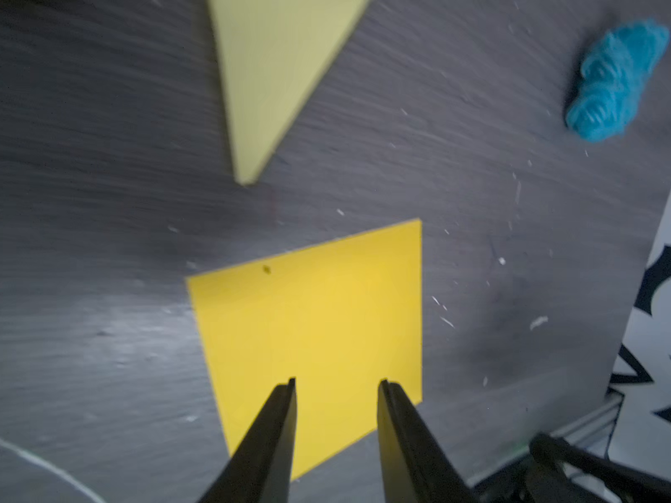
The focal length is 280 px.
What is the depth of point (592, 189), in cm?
30.0
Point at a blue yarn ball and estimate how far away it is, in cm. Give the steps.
Location: (620, 61)
Edges: (582, 63), (642, 90)
Span in the image = √((642 - 582)² + (90 - 63)²) = 66 px
Physical span ≈ 5.3 cm
Depth = focal length × physical span / span in the image = 280 × 5.3 / 66 = 22.5 cm
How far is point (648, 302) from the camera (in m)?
0.482
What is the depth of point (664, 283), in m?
0.469
